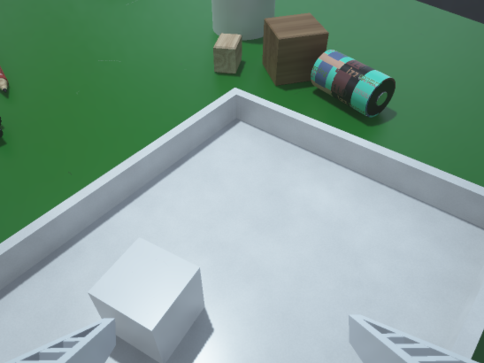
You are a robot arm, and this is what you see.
> please estimate depth for the battery
Answer in cm. Digits only.
30.8
> how far ahead of the gripper tips is the block located at (292,47) along its axis
Answer in cm. Digits only.
18.3
> Is the tray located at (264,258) further left than the gripper is? Answer yes or no.
No
> If the end effector wanted to touch the cube located at (150,298), how should it shift along each of its own axes (cm)? Digits only. Positive means right and up and forward.
-3.4, 1.0, 0.8
> Need to know: does aligning with the block located at (292,47) require a leftward move of the jaws? Answer yes or no.
No
> What distance is the block located at (227,53) from the robot's fingertips (cm)? Digits only.
27.7
> What is the two-direction offset between the gripper axis and the battery (cm)? Digits only. Count right and up as positive.
9.6, 14.0
